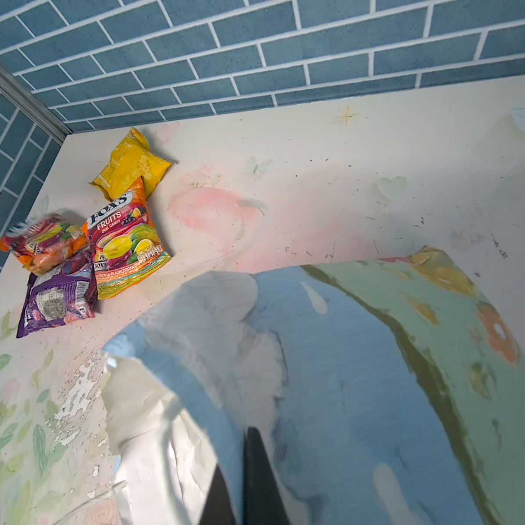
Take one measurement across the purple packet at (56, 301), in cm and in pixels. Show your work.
True size ≈ 8.7 cm
Endpoints: (48, 271), (63, 325)
Apparent size = √((63 − 48)² + (325 − 271)²) = 56 px
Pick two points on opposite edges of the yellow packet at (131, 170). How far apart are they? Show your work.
True size ≈ 11.2 cm
Endpoints: (108, 199), (149, 150)
Apparent size = √((149 − 108)² + (199 − 150)²) = 64 px
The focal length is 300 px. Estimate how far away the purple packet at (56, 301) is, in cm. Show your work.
Distance from the camera = focal length × true size / apparent size = 300 × 8.7 / 56 = 46.6 cm
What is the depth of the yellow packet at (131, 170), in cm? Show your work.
Distance from the camera = focal length × true size / apparent size = 300 × 11.2 / 64 = 52.5 cm
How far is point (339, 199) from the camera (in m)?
0.397
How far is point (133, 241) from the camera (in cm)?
44.2
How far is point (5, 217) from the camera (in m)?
0.653
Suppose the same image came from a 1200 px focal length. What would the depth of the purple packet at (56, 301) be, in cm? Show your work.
Distance from the camera = focal length × true size / apparent size = 1200 × 8.7 / 56 = 186.4 cm
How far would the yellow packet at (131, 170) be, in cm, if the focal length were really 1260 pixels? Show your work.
Distance from the camera = focal length × true size / apparent size = 1260 × 11.2 / 64 = 220.5 cm
